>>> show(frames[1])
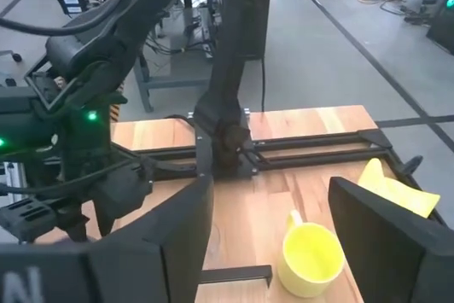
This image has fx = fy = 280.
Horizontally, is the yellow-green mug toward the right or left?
Right.

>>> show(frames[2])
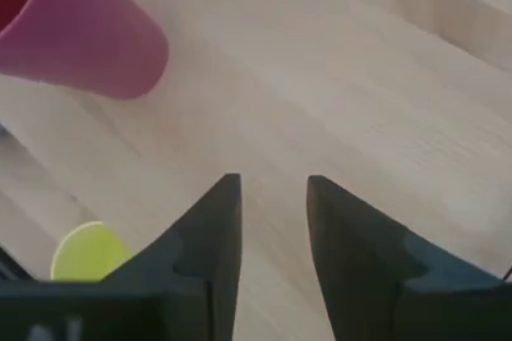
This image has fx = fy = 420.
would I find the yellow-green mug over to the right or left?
Left.

